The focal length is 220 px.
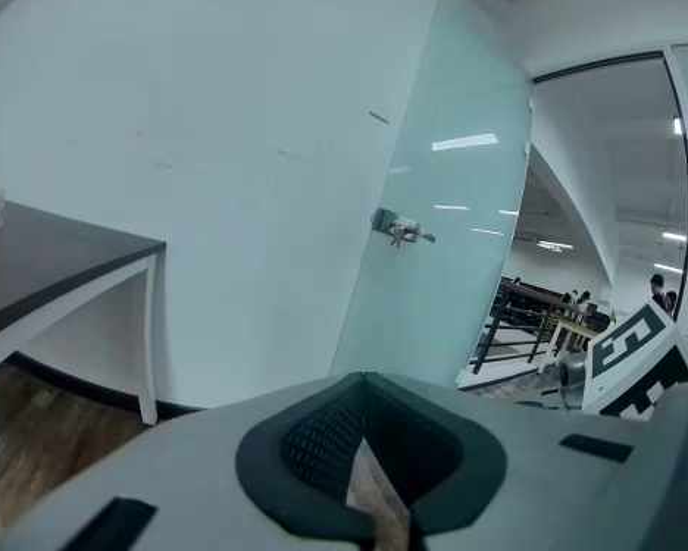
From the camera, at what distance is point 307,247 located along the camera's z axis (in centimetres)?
81.9

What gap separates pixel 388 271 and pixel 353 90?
2.404 feet

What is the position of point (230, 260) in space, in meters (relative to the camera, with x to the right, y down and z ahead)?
(-0.398, -0.049, 0.737)

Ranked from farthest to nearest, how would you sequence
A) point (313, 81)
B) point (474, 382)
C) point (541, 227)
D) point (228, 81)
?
point (541, 227), point (474, 382), point (313, 81), point (228, 81)

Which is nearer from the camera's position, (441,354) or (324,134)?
(324,134)

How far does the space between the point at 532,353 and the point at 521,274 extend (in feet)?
14.081

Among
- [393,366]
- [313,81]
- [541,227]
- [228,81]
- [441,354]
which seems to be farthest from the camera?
[541,227]

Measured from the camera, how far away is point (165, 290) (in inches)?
26.80

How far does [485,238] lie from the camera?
1.014m

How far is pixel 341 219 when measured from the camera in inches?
32.86

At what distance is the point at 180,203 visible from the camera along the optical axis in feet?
2.078

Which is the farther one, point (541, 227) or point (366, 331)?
point (541, 227)

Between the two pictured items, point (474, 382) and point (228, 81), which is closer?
point (228, 81)

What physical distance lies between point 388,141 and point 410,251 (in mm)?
470

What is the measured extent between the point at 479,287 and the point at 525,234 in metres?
6.098

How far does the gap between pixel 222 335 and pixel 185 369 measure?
22.8 centimetres

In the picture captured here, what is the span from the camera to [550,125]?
1434 mm

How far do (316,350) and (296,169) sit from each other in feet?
2.389

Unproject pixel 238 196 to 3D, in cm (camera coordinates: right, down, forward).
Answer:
(-35.8, -26.5, 69.5)

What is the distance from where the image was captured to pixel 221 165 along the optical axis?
0.648 metres

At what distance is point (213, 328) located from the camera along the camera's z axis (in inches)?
30.32

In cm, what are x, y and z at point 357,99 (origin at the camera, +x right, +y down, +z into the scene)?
(4.4, -69.2, 72.7)

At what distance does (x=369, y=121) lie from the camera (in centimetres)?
76.7
